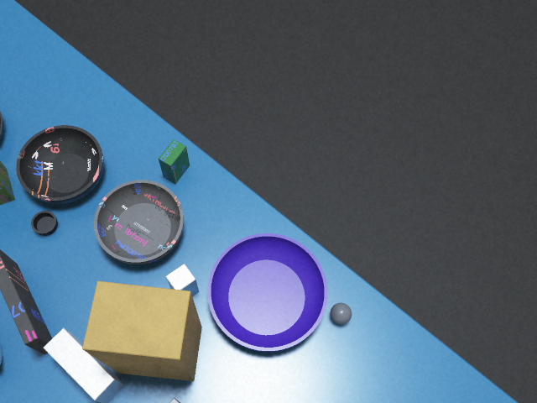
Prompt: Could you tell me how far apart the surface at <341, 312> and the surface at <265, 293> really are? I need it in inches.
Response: 3.7

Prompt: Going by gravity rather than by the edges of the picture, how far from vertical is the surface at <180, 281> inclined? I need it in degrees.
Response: 89

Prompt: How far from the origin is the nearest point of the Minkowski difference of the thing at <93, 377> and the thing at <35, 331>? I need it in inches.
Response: 0.3

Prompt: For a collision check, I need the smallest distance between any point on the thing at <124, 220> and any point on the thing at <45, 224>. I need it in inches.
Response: 2.2

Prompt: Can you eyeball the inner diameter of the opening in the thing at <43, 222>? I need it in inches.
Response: 1.0

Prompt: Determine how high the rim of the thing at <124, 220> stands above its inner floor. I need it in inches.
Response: 1.2

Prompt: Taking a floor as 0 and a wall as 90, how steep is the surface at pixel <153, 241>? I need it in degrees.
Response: 0

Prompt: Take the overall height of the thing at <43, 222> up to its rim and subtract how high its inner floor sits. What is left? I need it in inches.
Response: 0.4

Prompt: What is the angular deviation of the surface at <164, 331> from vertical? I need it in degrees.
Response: 90

